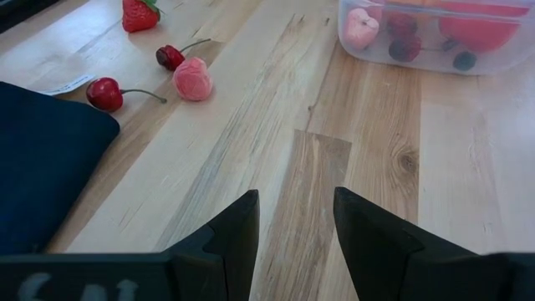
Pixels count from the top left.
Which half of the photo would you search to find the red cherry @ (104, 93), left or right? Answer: left
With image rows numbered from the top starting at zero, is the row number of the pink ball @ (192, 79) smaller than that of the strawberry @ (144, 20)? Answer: no
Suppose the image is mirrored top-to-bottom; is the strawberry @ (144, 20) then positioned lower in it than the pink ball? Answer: yes
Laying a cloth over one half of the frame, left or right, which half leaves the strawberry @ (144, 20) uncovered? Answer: right
